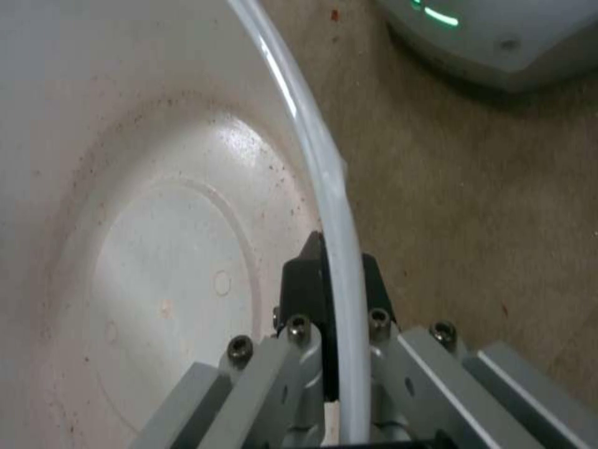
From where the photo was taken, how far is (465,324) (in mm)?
606

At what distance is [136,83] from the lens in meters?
0.193

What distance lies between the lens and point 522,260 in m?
0.571

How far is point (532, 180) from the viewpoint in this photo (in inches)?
22.43

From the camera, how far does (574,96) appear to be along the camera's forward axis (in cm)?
54.7

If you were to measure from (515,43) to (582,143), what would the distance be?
9.02 inches

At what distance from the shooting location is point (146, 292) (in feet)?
0.660

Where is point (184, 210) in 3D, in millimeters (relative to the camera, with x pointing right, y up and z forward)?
(-77, 7, 203)

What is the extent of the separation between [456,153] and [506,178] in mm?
96

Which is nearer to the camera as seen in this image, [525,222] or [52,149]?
[52,149]

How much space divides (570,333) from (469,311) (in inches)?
6.23

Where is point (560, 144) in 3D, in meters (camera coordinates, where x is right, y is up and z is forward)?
(0.479, 0.109, 0.554)

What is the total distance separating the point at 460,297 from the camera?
613 mm

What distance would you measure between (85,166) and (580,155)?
2.410ft

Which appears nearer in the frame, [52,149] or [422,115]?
[52,149]

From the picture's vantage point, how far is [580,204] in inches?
21.19

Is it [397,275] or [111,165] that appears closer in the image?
[111,165]
